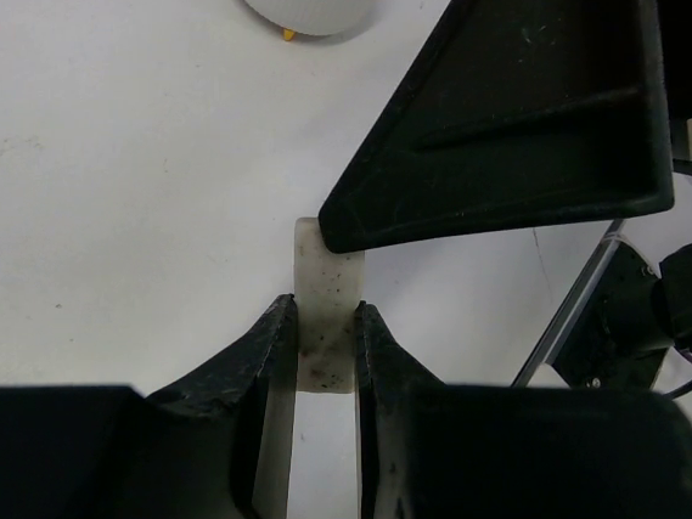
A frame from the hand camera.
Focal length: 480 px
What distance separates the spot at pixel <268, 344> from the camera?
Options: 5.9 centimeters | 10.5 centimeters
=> 10.5 centimeters
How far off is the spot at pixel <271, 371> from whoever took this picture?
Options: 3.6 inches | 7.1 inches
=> 3.6 inches
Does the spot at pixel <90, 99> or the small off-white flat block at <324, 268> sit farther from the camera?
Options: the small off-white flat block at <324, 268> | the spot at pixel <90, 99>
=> the spot at pixel <90, 99>
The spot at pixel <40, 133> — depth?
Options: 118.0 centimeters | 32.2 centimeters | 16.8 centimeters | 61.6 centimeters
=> 32.2 centimeters
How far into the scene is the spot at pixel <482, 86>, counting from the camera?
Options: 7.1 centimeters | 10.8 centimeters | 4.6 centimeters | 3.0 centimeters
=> 10.8 centimeters
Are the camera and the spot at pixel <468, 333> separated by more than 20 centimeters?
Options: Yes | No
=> Yes
